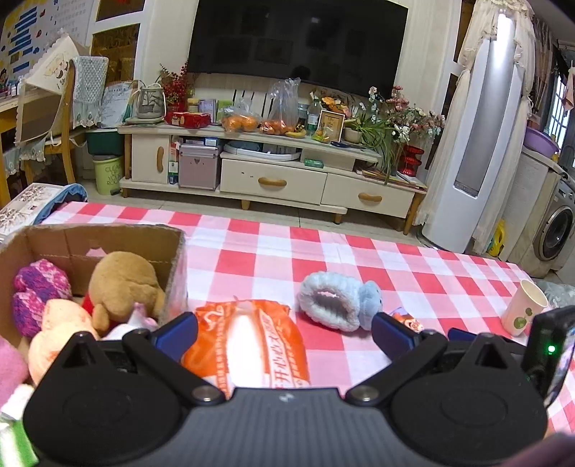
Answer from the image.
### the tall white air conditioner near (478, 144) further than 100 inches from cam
no

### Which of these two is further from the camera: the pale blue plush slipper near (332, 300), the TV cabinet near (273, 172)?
the TV cabinet

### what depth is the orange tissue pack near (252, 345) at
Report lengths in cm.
approx. 17.3 centimeters

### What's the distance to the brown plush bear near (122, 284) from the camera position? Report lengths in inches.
approx. 7.2 inches

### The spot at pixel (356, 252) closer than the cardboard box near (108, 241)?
no

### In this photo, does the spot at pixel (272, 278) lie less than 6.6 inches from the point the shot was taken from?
no

